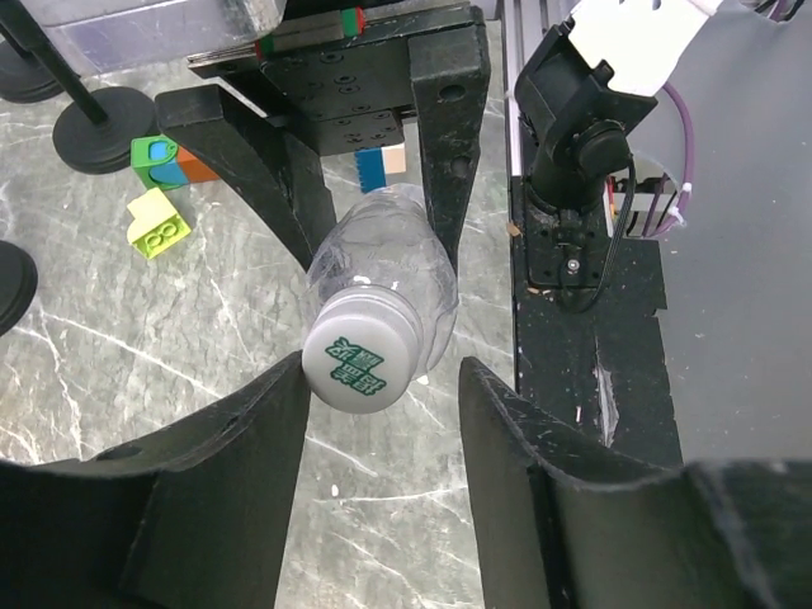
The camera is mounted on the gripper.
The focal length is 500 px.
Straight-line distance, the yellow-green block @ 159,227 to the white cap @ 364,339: 38.8 centimetres.
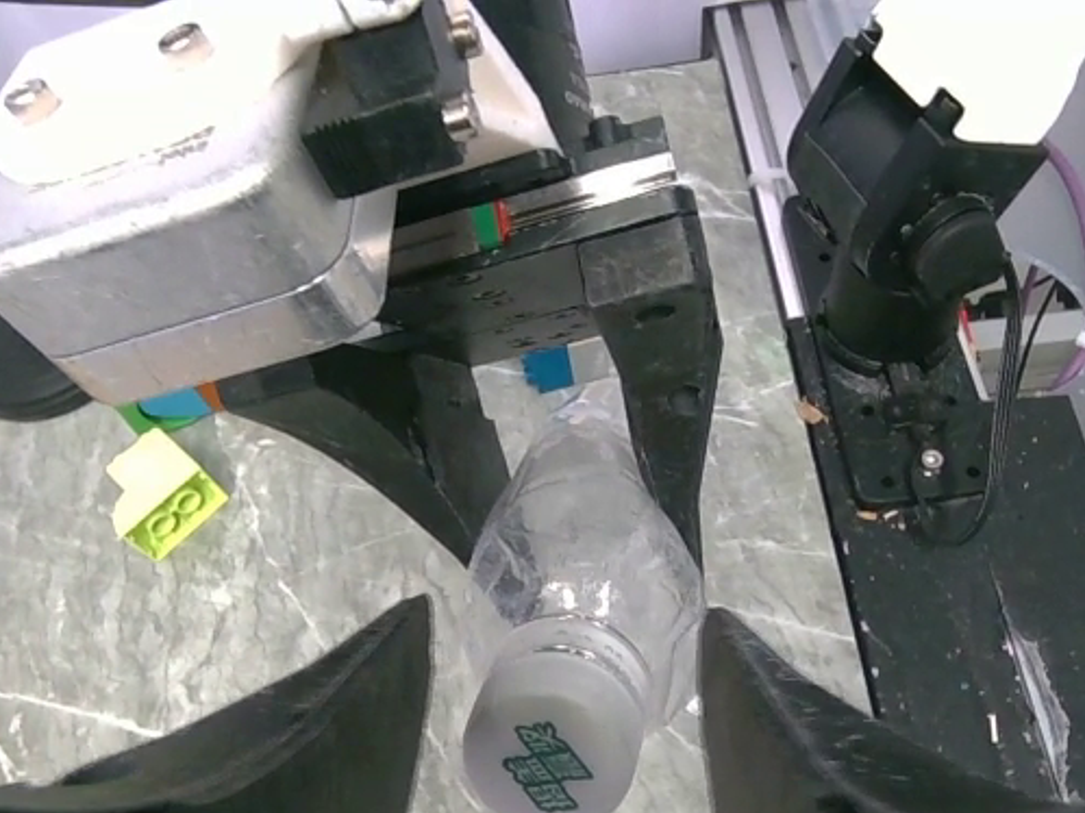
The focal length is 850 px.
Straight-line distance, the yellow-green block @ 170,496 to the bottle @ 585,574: 31.9 centimetres.
